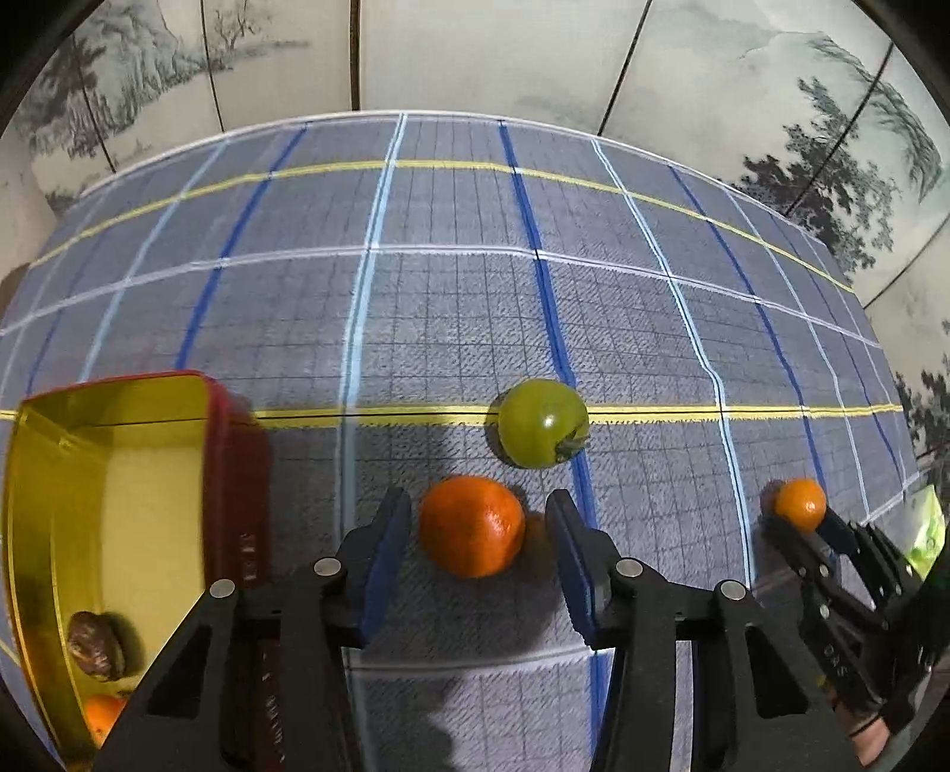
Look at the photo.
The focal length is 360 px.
The depth of the tangerine near <469, 518> is 4.6 inches.
Width-wise, the tangerine near <469, 518> comes in at 1.5 inches.
